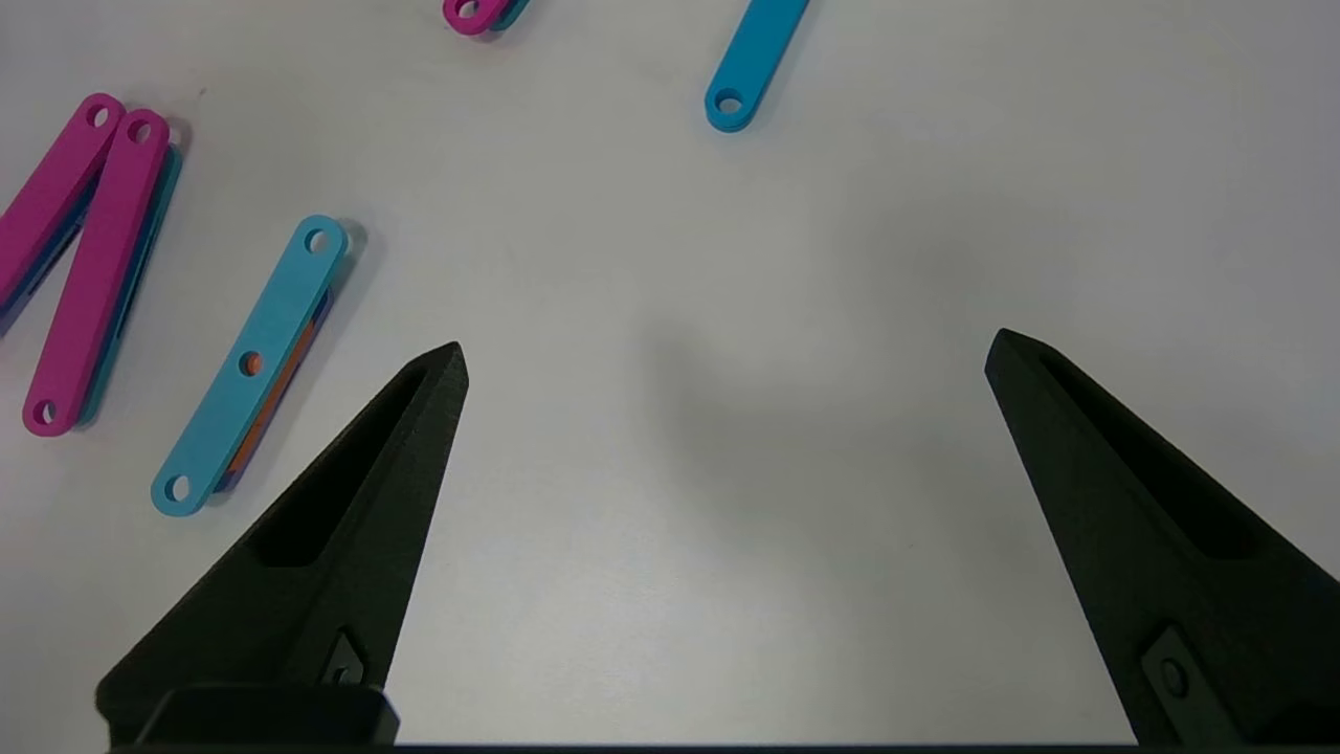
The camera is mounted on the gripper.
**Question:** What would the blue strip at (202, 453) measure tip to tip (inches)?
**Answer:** 4.6

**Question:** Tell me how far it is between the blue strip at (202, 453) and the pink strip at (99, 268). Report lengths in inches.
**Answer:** 3.4

